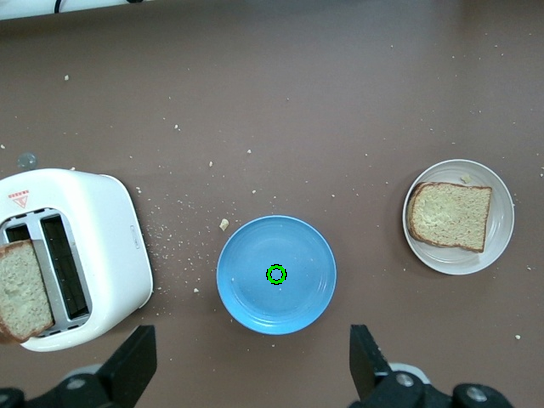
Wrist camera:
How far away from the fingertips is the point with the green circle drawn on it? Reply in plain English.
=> The Euclidean distance from the gripper fingertips to the point with the green circle drawn on it is 40.1 cm.
